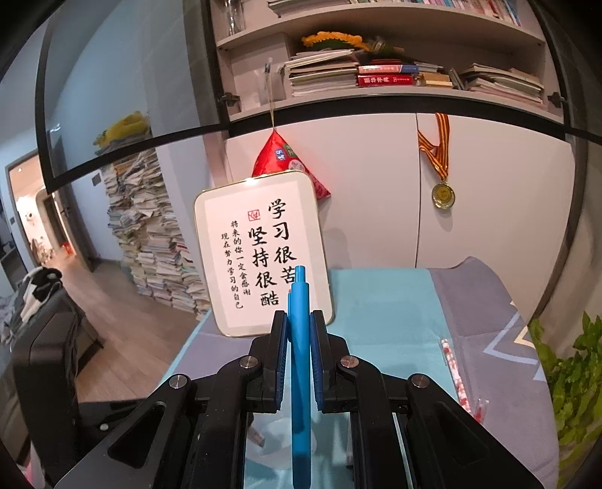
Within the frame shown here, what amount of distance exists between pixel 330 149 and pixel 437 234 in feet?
1.157

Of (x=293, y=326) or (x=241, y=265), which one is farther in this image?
(x=241, y=265)

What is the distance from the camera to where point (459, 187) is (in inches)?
17.65

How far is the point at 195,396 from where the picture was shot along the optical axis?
0.064 meters

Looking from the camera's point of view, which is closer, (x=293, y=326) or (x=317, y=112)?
(x=293, y=326)

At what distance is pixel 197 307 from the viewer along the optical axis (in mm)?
1158

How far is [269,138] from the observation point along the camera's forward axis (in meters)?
0.514

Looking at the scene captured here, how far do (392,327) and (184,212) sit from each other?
2.318 feet

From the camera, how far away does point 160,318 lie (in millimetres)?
1205

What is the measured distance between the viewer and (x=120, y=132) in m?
0.831

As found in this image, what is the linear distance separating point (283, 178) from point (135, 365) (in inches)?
48.45

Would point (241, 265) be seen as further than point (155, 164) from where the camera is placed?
No

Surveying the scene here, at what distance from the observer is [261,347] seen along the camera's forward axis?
0.302 ft

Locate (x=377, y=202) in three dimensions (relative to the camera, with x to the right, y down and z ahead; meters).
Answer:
(0.199, -0.138, 0.551)

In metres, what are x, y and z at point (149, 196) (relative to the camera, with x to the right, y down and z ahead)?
(-0.678, -0.274, 0.866)

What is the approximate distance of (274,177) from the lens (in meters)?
0.332

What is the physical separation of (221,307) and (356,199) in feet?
1.351

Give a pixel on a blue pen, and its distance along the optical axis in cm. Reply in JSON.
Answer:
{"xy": [300, 361], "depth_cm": 10.9}
